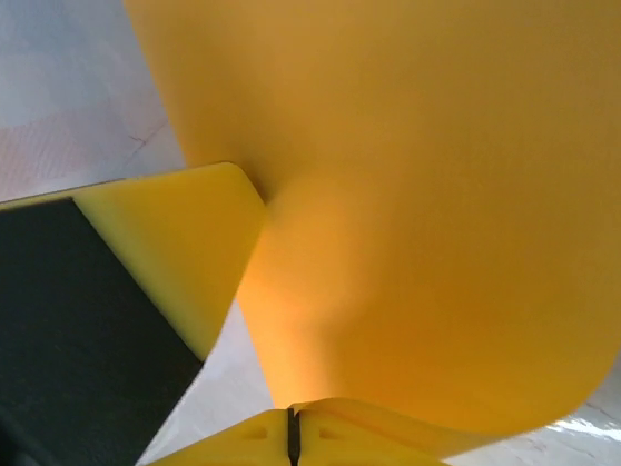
the paper at (436, 201) offset left or right: 24 mm to the right
the paper at (436, 201) distance along gripper axis: 5 mm
the paper at (436, 201) up/down offset (gripper frame): 49 mm up
